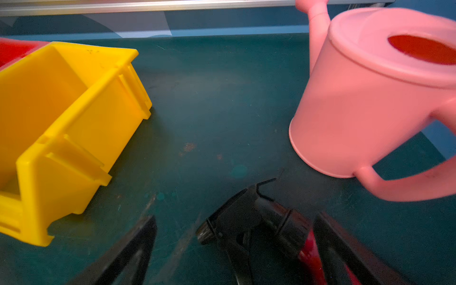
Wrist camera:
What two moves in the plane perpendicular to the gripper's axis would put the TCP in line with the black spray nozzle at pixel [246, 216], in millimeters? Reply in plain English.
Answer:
The in-plane displacement from the gripper axis to the black spray nozzle at pixel [246, 216] amounts to 16mm to the right and 31mm down.
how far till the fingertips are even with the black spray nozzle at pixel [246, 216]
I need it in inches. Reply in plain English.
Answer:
Projected onto the approach axis, the distance from the fingertips to the black spray nozzle at pixel [246, 216] comes to 1in.
